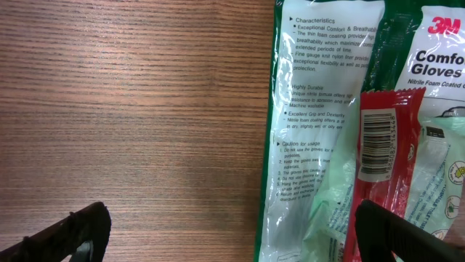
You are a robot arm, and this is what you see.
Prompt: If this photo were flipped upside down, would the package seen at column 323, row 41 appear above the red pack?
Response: no

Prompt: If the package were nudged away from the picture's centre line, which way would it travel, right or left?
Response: right

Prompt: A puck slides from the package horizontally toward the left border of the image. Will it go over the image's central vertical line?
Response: yes

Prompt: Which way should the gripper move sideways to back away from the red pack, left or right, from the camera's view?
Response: left

